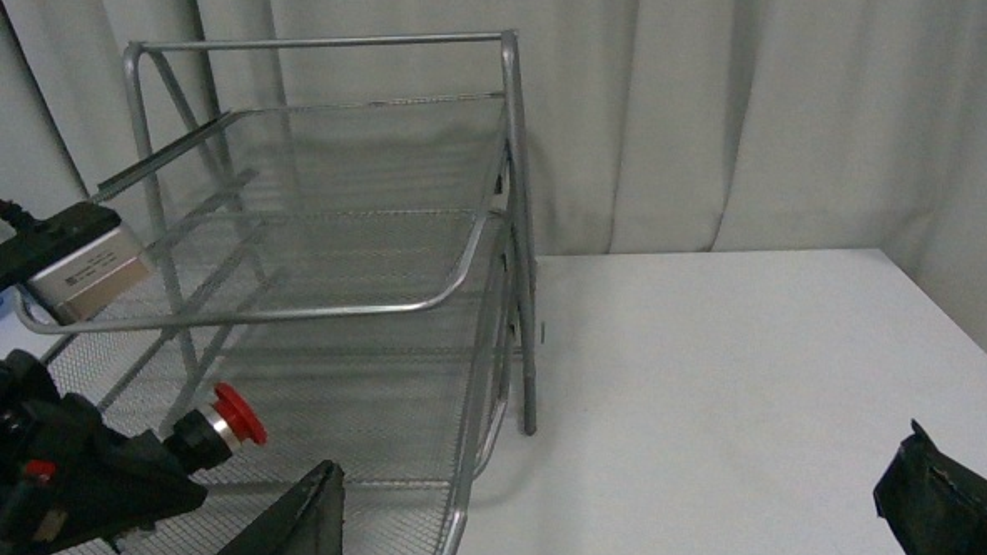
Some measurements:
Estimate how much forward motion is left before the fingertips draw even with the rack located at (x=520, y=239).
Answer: 356 millimeters
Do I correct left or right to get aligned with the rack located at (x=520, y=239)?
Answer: left
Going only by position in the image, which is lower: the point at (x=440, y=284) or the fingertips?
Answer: the fingertips
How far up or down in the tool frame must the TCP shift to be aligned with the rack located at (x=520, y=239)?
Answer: down: 120 millimeters
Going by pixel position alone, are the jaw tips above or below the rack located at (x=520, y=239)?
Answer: below
